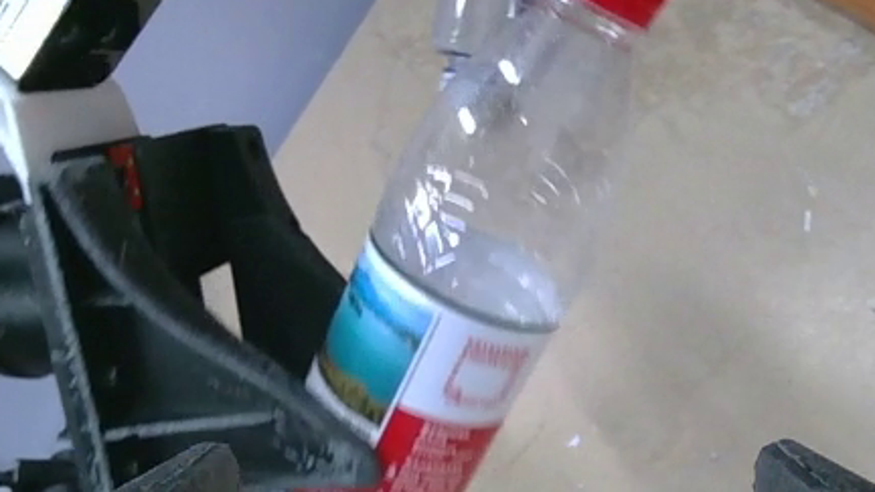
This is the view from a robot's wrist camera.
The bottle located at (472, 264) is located 99 mm from the end effector's fingertips.
